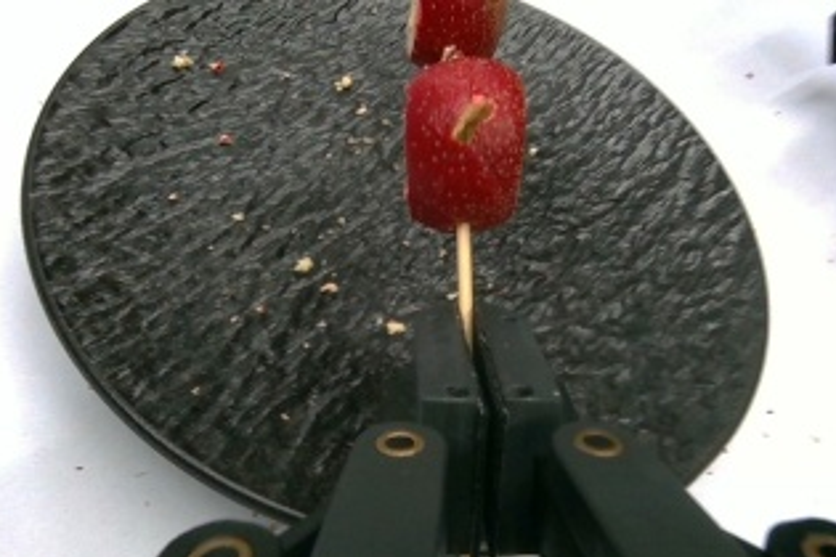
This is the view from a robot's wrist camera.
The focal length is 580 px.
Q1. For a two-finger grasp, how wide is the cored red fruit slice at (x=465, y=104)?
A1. It's about 20 mm across.

